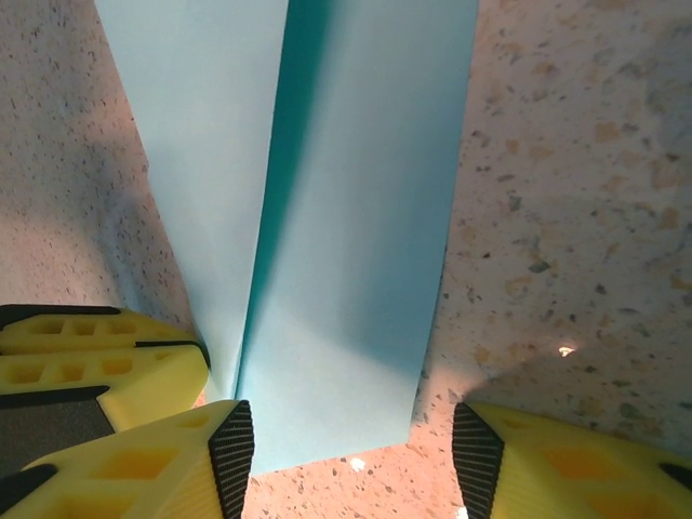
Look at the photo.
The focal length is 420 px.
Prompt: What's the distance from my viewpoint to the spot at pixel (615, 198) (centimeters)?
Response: 6

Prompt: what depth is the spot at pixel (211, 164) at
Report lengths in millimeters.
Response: 122

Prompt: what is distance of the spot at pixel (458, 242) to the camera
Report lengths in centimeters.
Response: 8

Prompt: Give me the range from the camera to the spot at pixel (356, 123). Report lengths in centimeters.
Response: 9

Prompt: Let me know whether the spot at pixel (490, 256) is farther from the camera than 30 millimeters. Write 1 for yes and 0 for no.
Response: 1

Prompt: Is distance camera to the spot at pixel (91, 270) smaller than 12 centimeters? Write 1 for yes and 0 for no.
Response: 0

